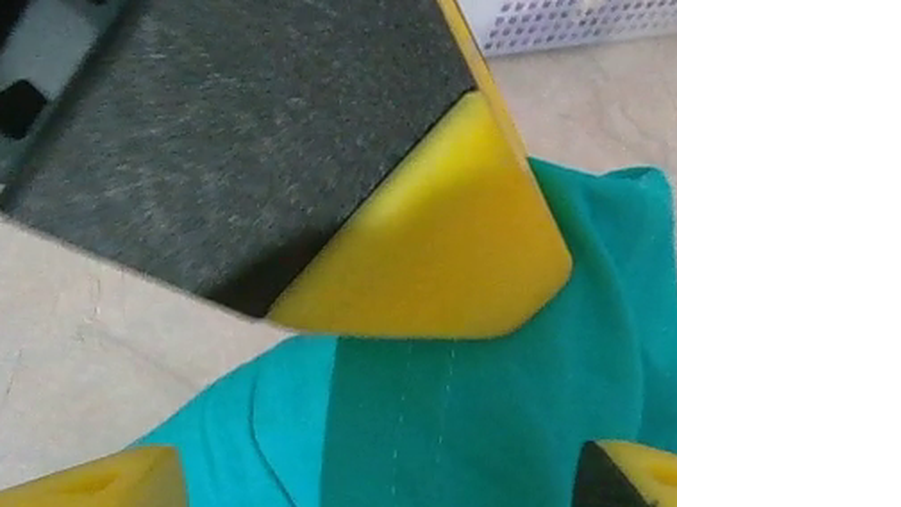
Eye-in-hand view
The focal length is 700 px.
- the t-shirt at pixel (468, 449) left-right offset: right 1.2 centimeters
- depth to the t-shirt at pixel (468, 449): 9.6 centimeters
